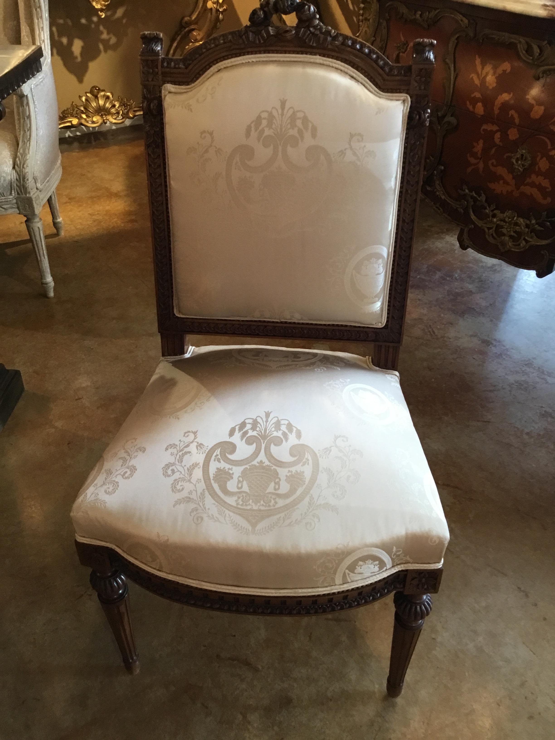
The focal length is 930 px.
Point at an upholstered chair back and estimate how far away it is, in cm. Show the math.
Pixel: (283, 181)
Opposite edges: (283, 334), (286, 3)
Apparent span = sqrt((286 - 283)**2 + (334 - 3)**2) = 331 px
True span ~ 49.9 cm
Depth = focal length * true span / apparent span = 930 * 49.9 / 331 = 140.2 cm
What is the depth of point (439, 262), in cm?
274.2
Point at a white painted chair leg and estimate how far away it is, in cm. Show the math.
Pixel: (40, 251)
Opposite edges: (32, 214), (50, 297)
Apparent span = sqrt((50 - 32)**2 + (297 - 214)**2) = 85 px
True span ~ 22.0 cm
Depth = focal length * true span / apparent span = 930 * 22.0 / 85 = 240.7 cm
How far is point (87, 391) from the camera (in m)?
2.15
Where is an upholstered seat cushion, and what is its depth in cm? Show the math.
Pixel: (267, 476)
Opposite edges: (92, 473), (433, 482)
Apparent span = sqrt((433 - 92)**2 + (482 - 473)**2) = 341 px
True span ~ 48.0 cm
Depth = focal length * true span / apparent span = 930 * 48.0 / 341 = 130.9 cm
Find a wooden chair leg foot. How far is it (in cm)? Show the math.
Pixel: (405, 636)
Opposite edges: (392, 696), (414, 596)
Apparent span = sqrt((414 - 392)**2 + (696 - 596)**2) = 102 px
True span ~ 15.3 cm
Depth = focal length * true span / apparent span = 930 * 15.3 / 102 = 139.5 cm
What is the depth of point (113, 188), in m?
3.23
